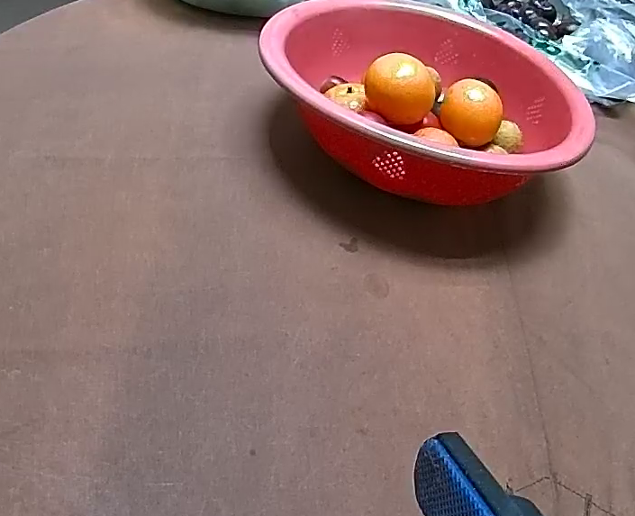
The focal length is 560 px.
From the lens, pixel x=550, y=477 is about 0.196 m away.
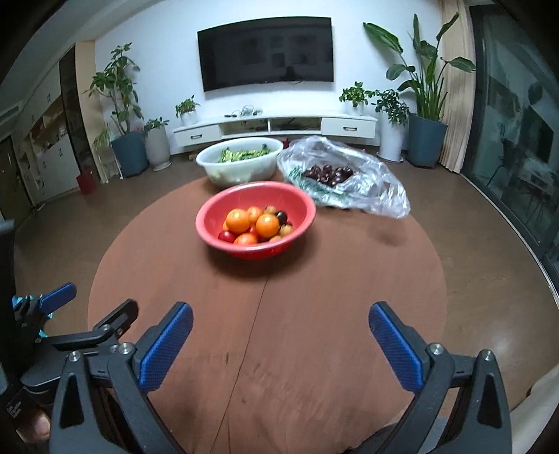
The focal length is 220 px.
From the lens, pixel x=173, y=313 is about 0.095 m away.
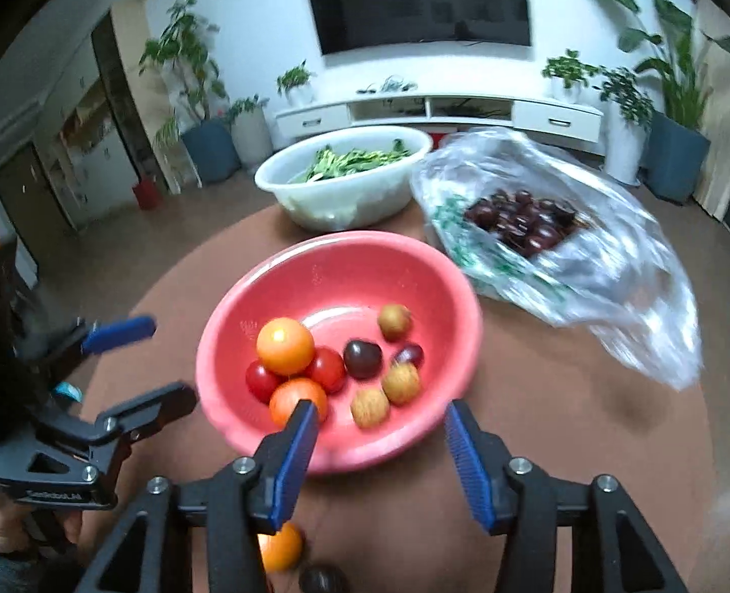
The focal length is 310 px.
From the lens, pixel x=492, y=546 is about 0.127 m away.
